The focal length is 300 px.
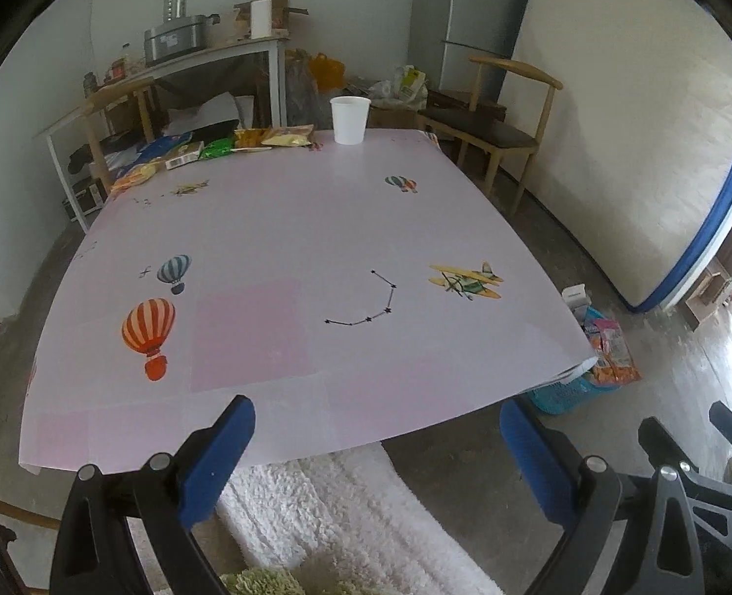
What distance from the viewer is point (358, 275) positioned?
0.873ft

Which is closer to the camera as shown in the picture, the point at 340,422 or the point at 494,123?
the point at 340,422

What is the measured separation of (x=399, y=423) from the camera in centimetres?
17.9

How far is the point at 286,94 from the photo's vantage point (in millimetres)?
1287

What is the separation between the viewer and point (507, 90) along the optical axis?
1.330m

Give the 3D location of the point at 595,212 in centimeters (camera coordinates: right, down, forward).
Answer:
(100.3, -39.6, 101.5)

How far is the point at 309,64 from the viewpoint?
1415 mm

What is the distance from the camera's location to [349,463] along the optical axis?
17.4cm

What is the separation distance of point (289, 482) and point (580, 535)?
0.169 meters

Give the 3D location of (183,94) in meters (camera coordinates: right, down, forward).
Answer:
(-1.196, -1.352, 1.380)

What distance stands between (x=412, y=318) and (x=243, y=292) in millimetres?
145

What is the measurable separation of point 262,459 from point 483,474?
1.938 ft

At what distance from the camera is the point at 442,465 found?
22.49 inches

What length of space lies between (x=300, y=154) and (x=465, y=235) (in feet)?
1.042

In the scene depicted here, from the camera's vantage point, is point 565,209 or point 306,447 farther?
point 565,209

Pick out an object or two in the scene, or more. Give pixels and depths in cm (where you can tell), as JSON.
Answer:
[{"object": "pink table", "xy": [295, 242], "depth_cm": 29.6}, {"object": "cluttered shelf table", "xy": [196, 60]}, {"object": "blue trash basket", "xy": [564, 394], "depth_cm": 58.0}, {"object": "white fluffy rug", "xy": [344, 521], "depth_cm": 14.9}, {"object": "white paper cup", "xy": [350, 118], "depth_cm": 46.3}]

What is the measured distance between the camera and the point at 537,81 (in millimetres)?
1097

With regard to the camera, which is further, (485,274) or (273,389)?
(485,274)
